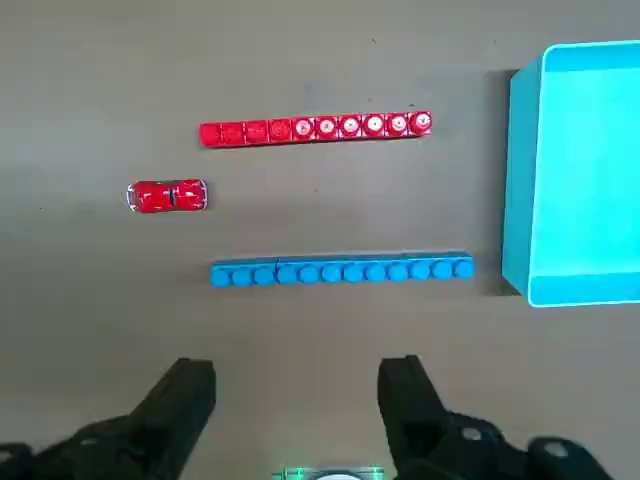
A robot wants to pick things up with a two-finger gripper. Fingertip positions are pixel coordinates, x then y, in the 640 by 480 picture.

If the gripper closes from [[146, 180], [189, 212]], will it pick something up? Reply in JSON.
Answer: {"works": false, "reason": "finger_hits_object"}

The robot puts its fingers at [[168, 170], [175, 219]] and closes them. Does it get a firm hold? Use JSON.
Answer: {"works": true}

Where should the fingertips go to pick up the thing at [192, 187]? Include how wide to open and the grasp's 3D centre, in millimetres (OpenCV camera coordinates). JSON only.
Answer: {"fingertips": [[165, 175], [171, 215]], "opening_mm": 60, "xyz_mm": [-227, -71, 567]}

